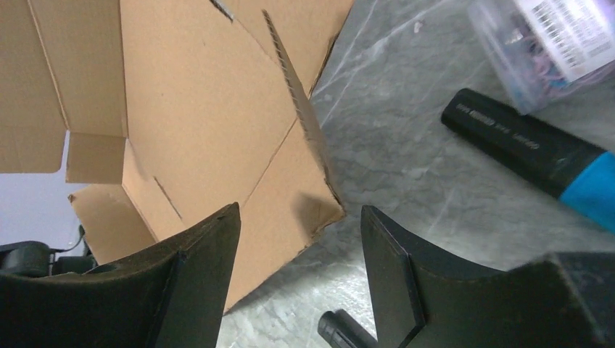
The distance from the camera to the surface at <128, 23> comes out to 24.1 cm.
The distance from the camera to the surface at <361, 322> comes out to 20.7 cm.
The real-world distance between the surface at <488, 36> and the surface at <167, 246> is approximately 14.4 cm.
The distance between the lens and the surface at <381, 160> is 22.0 cm.
The surface at <346, 220> has a depth from the camera of 23.1 cm.
The camera is separated from the surface at <167, 246> by 9.2 cm.
Comparing the surface at <488, 36> with the surface at <136, 79>, the nearer to the camera is the surface at <488, 36>.
